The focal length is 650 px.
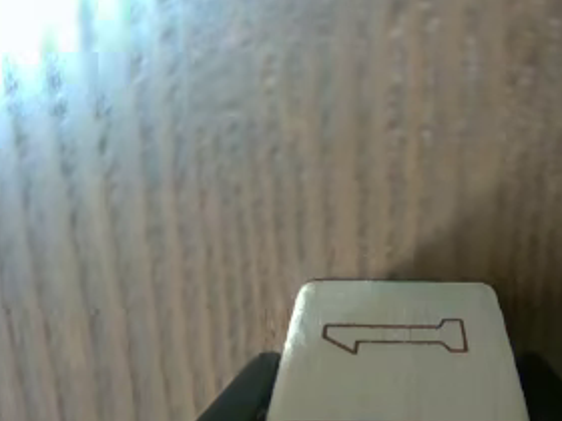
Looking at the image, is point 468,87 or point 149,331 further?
point 149,331

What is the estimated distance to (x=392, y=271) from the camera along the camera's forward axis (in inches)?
3.94

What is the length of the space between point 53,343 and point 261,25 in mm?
63

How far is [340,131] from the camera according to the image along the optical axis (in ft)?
0.302

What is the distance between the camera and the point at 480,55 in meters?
0.085

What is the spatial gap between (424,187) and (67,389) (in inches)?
2.71

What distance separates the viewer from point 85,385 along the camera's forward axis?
11.7 cm

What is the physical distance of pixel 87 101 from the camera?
0.314 ft

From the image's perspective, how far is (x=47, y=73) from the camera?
0.095m

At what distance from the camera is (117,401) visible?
0.385 feet

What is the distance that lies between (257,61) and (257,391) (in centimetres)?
4.3

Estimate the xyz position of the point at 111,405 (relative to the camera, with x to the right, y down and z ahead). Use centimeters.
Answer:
(-2.7, 3.2, 11.8)

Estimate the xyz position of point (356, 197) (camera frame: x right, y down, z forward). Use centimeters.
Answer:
(1.1, -0.2, 9.6)

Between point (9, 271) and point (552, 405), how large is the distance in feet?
0.270

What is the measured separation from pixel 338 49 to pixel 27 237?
0.055m

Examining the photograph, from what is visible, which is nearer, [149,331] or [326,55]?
[326,55]

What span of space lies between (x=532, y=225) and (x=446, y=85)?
0.026m

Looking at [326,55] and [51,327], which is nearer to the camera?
[326,55]

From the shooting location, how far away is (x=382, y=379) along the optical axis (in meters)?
0.079

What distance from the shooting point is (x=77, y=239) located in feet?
0.346

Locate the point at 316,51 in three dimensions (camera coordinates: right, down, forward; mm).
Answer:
(5, -22, 88)
